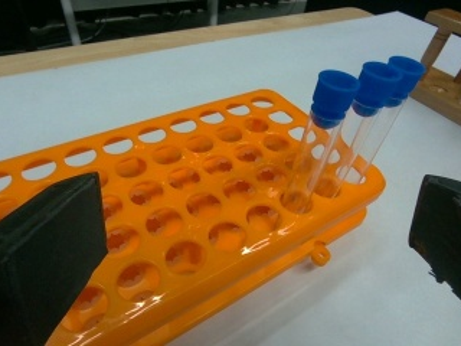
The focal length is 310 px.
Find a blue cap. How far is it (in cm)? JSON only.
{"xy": [336, 88], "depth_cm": 11.7}
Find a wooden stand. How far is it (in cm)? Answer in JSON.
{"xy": [438, 91], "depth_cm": 35.0}
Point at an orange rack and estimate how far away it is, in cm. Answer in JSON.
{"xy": [205, 235], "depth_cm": 15.0}
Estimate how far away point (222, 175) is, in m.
0.18
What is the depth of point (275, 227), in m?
0.16
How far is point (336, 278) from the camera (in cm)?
19.2
